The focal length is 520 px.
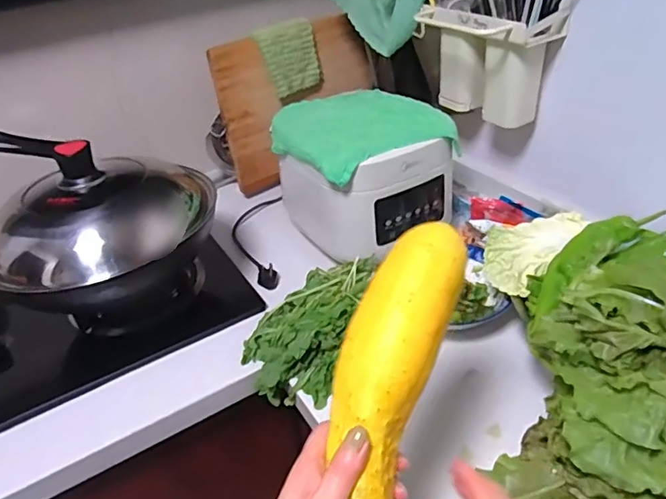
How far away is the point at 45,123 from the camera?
91.7 cm

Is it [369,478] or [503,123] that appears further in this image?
[503,123]

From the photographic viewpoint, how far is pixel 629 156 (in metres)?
0.844

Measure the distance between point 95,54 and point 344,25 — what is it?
0.447 metres

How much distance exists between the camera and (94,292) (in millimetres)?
603

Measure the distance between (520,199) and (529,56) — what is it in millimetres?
246

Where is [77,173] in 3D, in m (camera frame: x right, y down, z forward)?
(-0.327, -0.097, 0.663)

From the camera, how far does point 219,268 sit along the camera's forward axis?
0.898 meters

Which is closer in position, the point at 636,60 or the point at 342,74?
the point at 636,60

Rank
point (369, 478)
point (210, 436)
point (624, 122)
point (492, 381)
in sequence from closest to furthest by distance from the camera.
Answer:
point (369, 478) < point (492, 381) < point (210, 436) < point (624, 122)

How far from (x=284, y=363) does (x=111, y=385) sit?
0.228 meters

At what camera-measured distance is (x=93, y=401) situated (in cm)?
64.6

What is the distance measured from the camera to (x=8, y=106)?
2.815 ft

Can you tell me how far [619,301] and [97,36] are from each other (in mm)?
852

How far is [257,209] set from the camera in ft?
3.184

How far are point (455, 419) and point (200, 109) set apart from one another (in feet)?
2.615

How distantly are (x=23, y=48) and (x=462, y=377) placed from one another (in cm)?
79.6

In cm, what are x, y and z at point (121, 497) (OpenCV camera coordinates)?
(-28.2, 33.0, 69.6)

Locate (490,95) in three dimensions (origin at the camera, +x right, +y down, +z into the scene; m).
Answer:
(0.237, -0.231, 0.782)

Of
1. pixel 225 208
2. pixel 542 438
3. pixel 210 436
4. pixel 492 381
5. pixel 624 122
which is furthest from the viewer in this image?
pixel 225 208

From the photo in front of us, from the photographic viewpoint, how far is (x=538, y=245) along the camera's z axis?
0.628m

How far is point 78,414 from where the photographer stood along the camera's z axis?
62.9 centimetres

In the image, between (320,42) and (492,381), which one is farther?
(320,42)
